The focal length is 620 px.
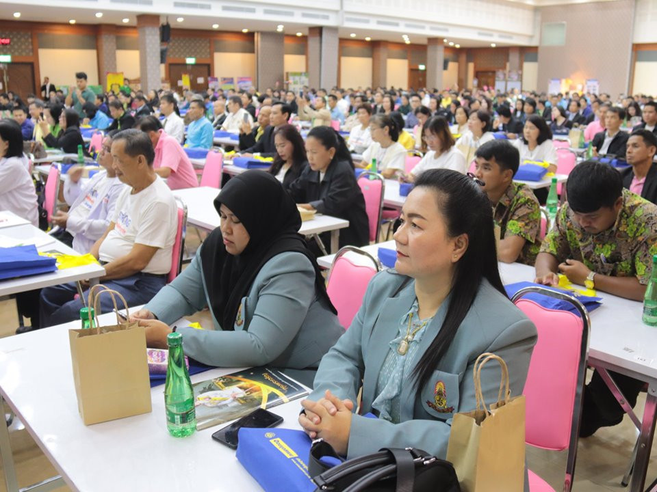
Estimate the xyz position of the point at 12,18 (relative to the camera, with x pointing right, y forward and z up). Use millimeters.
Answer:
(-9882, 19422, 7120)

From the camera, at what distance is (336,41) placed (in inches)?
845

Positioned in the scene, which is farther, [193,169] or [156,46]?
[156,46]

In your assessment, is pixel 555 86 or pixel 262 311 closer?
pixel 262 311

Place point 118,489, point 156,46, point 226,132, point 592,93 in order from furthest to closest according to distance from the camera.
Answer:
point 592,93
point 156,46
point 226,132
point 118,489

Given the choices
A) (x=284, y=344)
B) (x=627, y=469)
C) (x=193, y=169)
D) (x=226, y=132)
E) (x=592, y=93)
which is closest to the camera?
(x=284, y=344)

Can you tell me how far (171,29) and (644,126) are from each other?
59.4 feet

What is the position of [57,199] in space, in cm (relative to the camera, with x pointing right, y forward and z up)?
(-222, 509, 38)

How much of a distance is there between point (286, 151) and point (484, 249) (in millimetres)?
3350

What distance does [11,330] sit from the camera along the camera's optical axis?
4.18 metres

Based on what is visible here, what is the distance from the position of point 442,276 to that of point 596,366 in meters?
0.88

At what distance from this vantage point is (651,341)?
7.05 ft

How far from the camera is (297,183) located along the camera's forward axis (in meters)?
4.54

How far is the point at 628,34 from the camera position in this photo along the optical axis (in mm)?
25688

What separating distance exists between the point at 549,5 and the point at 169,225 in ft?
94.2

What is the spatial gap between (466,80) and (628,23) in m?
8.72

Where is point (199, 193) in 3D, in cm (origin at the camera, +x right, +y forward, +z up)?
(-101, 488, 41)

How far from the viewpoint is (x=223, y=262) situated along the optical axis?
2.19 meters

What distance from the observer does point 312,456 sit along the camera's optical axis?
4.20 ft

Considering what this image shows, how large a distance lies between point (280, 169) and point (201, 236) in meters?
1.22

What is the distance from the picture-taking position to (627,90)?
2636 centimetres

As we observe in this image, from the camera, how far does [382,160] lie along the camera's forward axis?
606 centimetres
